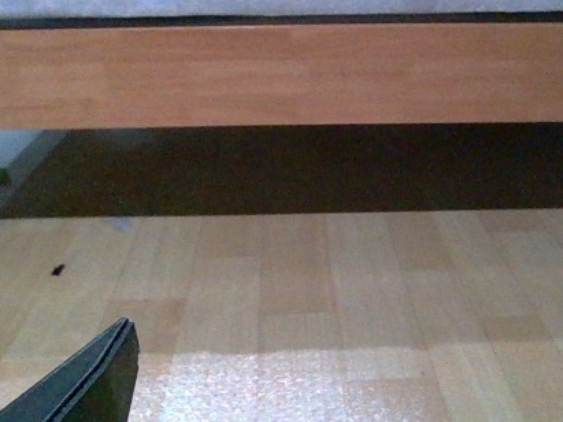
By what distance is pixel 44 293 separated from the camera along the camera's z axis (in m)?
1.005

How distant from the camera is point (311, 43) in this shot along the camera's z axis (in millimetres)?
877

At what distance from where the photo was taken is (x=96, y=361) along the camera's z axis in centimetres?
8.8

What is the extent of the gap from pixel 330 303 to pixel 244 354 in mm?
184

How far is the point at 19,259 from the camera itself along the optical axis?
1094mm

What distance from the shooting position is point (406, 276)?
1013 mm

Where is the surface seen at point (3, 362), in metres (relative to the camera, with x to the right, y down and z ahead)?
(-0.433, 0.236, 0.866)

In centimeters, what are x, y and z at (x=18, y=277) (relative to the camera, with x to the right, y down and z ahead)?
(-49.3, 12.5, 104.5)

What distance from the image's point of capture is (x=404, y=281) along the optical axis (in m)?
0.999

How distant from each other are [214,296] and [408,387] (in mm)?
378

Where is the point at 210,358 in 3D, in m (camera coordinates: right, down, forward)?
(-0.111, 0.232, 0.862)

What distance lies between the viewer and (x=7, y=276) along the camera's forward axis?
1050 millimetres

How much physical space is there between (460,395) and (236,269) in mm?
469

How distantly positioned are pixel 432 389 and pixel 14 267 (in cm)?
80.1

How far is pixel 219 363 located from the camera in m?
0.852

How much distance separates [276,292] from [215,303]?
4.29 inches

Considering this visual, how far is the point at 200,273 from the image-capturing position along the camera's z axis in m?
1.040
